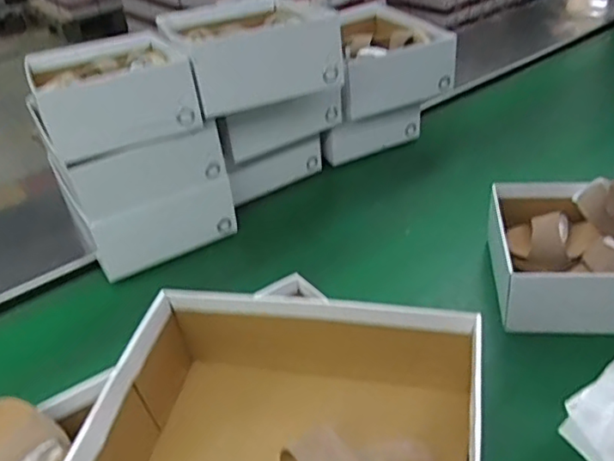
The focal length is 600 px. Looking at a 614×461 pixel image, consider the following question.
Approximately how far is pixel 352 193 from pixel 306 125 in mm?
208

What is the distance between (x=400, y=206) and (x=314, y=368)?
71.1 cm

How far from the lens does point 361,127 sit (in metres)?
1.207

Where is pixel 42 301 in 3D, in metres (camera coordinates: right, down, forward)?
(-0.424, 0.114, 0.955)

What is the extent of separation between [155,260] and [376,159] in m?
0.515

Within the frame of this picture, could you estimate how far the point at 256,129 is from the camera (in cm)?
102.9

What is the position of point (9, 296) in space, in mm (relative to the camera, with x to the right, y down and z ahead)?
(-485, 107, 970)

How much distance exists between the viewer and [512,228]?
915mm

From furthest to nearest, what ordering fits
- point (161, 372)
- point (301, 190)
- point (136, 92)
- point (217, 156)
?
point (301, 190)
point (217, 156)
point (136, 92)
point (161, 372)

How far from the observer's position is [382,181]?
1.260 metres

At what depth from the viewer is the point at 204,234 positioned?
1.028 meters

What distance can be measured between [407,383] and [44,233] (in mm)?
838

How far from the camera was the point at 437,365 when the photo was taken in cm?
57.8

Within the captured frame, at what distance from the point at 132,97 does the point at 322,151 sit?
1.445ft

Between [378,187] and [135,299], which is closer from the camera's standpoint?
[135,299]

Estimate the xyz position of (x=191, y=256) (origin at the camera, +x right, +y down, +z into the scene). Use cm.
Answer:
(-20.3, 4.6, 104.5)

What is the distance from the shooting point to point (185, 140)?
0.915 metres

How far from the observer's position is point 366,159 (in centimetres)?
124.9

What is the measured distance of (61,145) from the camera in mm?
849

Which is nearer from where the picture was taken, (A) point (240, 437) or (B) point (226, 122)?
(A) point (240, 437)

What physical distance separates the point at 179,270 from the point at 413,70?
0.602 metres

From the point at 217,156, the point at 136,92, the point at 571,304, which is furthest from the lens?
the point at 217,156

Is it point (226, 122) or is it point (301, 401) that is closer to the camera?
point (301, 401)
